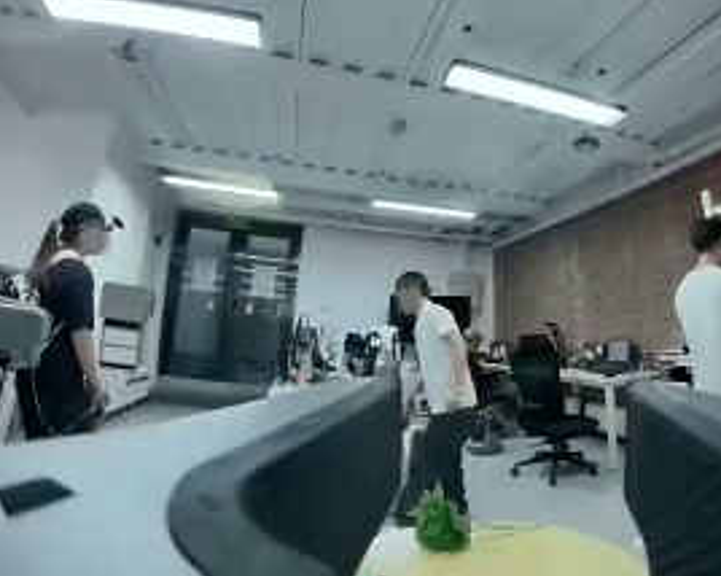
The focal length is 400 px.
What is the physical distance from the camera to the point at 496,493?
279.5 centimetres

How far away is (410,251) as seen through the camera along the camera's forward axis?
5.983m

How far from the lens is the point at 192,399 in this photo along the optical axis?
17.947 ft

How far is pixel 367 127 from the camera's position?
3.467 metres

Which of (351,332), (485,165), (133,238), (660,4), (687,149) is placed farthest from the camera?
(351,332)

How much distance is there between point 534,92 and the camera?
6.341 ft

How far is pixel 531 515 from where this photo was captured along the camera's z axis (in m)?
2.373

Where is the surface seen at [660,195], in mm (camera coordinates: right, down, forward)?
(2601, -725, 2858)

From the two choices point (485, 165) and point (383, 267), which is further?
point (383, 267)

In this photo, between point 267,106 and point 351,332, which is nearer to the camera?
point 267,106

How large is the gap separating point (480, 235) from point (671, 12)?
14.604 feet

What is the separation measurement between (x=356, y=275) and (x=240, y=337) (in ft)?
5.872

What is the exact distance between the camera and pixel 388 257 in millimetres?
5949

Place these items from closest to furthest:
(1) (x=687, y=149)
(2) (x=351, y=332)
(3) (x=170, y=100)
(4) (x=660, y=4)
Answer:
(4) (x=660, y=4), (1) (x=687, y=149), (3) (x=170, y=100), (2) (x=351, y=332)

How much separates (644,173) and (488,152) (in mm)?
1544

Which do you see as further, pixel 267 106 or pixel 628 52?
pixel 267 106

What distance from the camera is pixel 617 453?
2.966m

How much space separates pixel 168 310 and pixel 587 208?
18.327 feet

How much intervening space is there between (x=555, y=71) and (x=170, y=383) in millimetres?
5920

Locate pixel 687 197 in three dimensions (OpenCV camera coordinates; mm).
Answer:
(2640, -635, 2559)

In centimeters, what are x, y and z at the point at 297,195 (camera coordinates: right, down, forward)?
(-81.9, -113.1, 523.7)

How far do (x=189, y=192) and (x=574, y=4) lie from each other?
5.079m

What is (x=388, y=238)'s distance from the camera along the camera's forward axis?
5.978m
